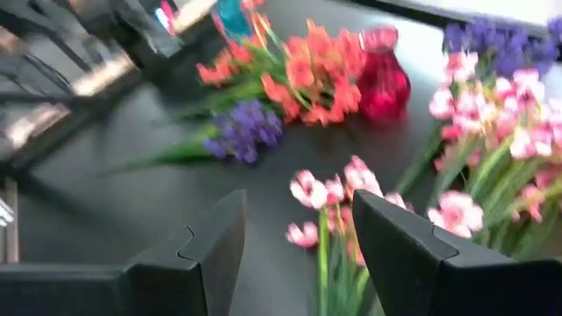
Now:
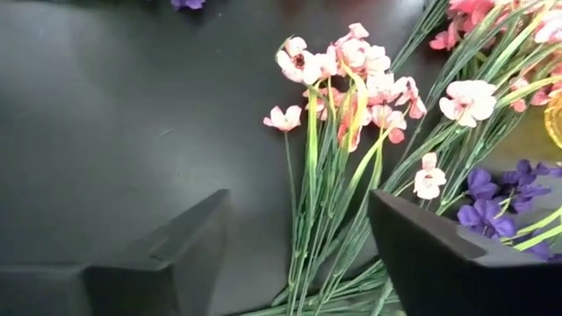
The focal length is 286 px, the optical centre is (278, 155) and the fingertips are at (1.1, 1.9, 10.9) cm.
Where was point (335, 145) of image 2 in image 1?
[344, 258]
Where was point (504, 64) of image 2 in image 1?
[487, 178]
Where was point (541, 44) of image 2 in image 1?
[516, 157]
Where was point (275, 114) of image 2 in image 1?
[293, 231]
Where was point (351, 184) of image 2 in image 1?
[357, 301]
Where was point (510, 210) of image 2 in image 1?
out of view
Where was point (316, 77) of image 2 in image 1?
[323, 201]
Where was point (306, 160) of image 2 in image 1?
[320, 271]
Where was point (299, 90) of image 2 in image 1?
[314, 214]
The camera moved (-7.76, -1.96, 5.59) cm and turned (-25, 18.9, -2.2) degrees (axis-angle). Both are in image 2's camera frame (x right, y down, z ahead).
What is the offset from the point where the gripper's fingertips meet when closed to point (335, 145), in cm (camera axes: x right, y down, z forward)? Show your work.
In image 1: (344, 258)
Lens distortion: small
Without the rotation = (344, 258) rotated by (25, -18.9, 2.2) degrees = (245, 128)
Shift in x = 245 - 335 = -90 px
Pixels from centre = 245 - 278 = -33 px
Depth = (focal length × move right - pixels from centre × move ahead) / shift = (286 × (-7.76) - (-33) × 5.59) / (-90) = (-2219.36 - (-184.47)) / (-90) = -2034.89 / (-90) = 22.6 cm
Right of the camera = (x - centre x) × depth / focal length = (335 - 278) × 22.6 / 286 = 4.5 cm
Down from the camera = (y - centre y) × depth / focal length = (145 - 155) × 22.6 / 286 = -0.8 cm
From the fingertips = (right, down, depth) - fingertips = (4.5, -0.8, 22.6) - (1.1, 1.9, 10.9) = (3.4, -2.7, 11.7) cm
Between the fingers? no
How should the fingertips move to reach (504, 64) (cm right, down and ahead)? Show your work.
In image 1: (487, 178)
Lens distortion: small
Without the rotation = (487, 178) rotated by (25, -18.9, 2.2) degrees = (374, 60)
Shift in x = 374 - 504 = -130 px
Pixels from centre = 374 - 278 = 96 px
Depth = (focal length × move right - pixels from centre × move ahead) / shift = (286 × (-7.76) - 96 × 5.59) / (-130) = (-2219.36 - 536.64) / (-130) = -2756 / (-130) = 21.2 cm
Right of the camera ≈ 17.0 cm
Down from the camera ≈ -6.8 cm
From the fingertips = (right, down, depth) - fingertips = (17.0, -6.8, 21.2) - (1.1, 1.9, 10.9) = (15.9, -8.7, 10.3) cm
Between the fingers? no
